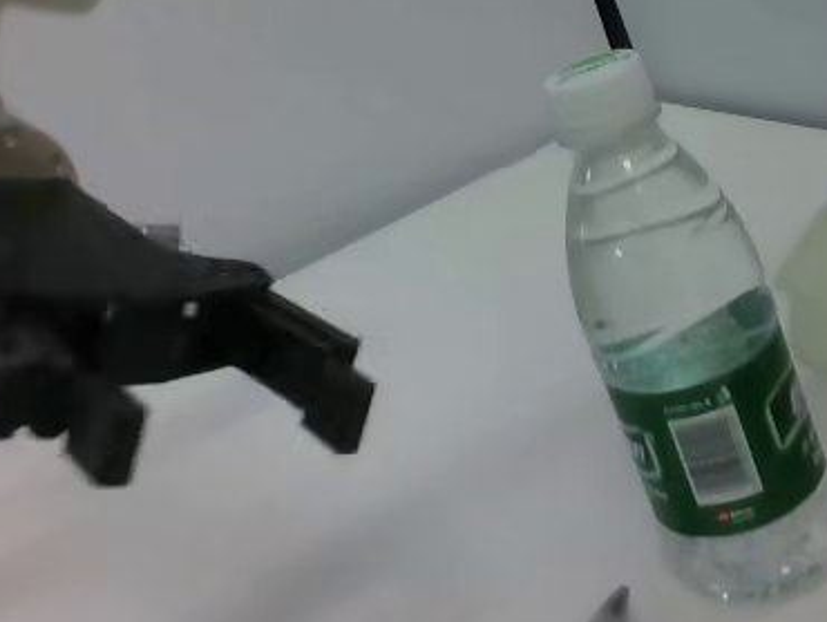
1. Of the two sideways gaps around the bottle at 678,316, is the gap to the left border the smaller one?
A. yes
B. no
B
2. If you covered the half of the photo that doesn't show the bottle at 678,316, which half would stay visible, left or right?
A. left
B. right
B
